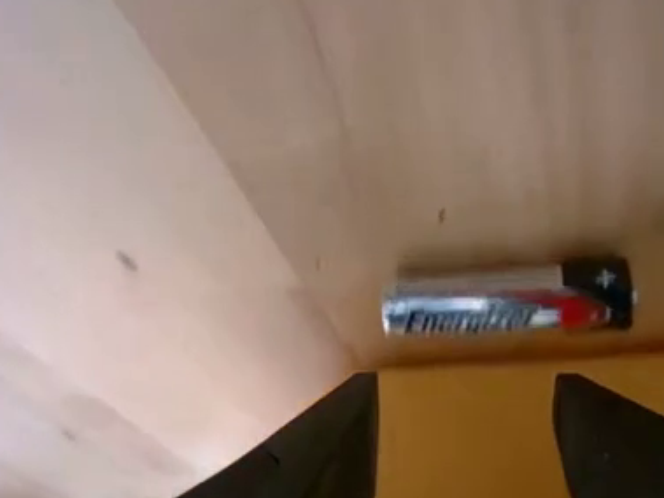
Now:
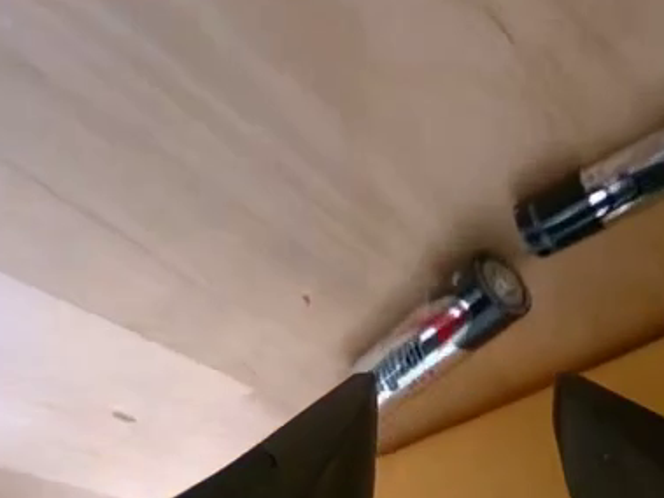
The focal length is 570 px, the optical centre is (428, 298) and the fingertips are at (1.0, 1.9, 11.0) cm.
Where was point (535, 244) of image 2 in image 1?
out of view
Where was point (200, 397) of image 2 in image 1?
[241, 273]
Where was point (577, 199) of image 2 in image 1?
out of view
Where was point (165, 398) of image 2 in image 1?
[195, 259]
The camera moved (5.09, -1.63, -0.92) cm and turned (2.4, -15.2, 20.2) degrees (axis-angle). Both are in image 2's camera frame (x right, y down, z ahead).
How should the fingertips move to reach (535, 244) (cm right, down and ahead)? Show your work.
Match in image 1: out of view, so can't triangulate
Depth ≈ 9.9 cm
Right of the camera = (x - centre x) · depth / focal length = (535 - 428) · 9.9 / 570 = 1.9 cm
Down from the camera = (y - centre y) · depth / focal length = (244 - 298) · 9.9 / 570 = -0.9 cm
From the fingertips = (right, down, depth) - fingertips = (1.9, -0.9, 9.9) - (1.0, 1.9, 11.0) = (0.9, -2.8, -1.1) cm
Between the fingers? no
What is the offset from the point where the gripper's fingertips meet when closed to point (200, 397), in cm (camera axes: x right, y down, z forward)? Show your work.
Match in image 1: (241, 273)
Lens distortion: small
Without the rotation = (241, 273) rotated by (-2.4, 15.2, -20.2) degrees = (402, 334)
Parallax in x = 402 - 200 = 202 px
Pixels from centre = 402 - 428 = -26 px
Depth = (focal length · move right - pixels from centre · move ahead) / parallax = (570 · 5.09 - (-26) · (-0.92)) / 202 = (2901.3 - 23.92) / 202 = 2877.38 / 202 = 14.2 cm
Right of the camera = (x - centre x) · depth / focal length = (200 - 428) · 14.2 / 570 = -5.7 cm
Down from the camera = (y - centre y) · depth / focal length = (397 - 298) · 14.2 / 570 = 2.5 cm
From the fingertips = (right, down, depth) - fingertips = (-5.7, 2.5, 14.2) - (1.0, 1.9, 11.0) = (-6.7, 0.6, 3.2) cm
Between the fingers? no
